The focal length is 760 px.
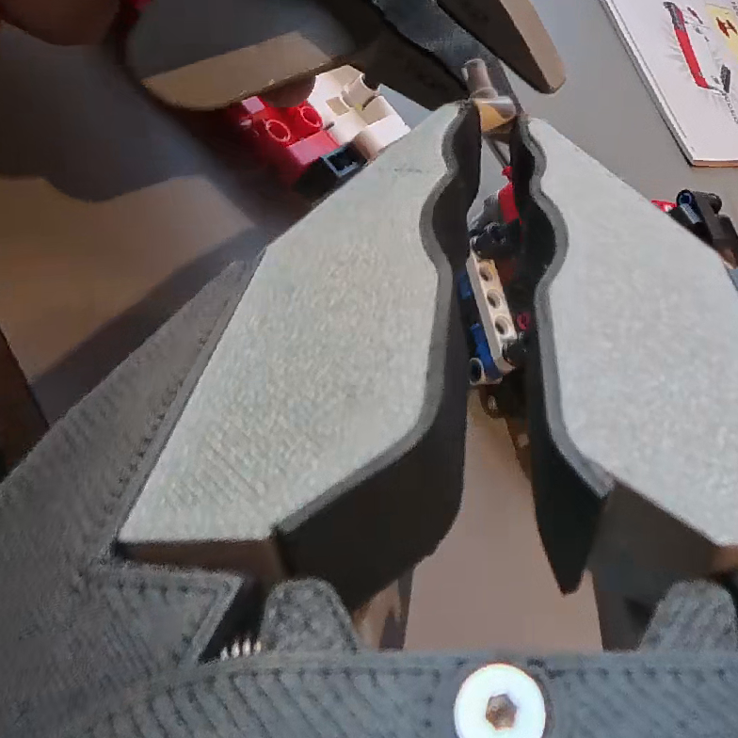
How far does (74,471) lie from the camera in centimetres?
7.9

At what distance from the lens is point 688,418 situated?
7.4 cm

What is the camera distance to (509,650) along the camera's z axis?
0.200 m

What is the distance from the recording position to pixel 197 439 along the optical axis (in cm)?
8.0

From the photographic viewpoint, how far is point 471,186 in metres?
0.120

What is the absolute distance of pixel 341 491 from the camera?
0.073 m

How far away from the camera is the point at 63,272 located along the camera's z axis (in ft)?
0.578

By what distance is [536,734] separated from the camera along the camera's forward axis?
0.055 meters
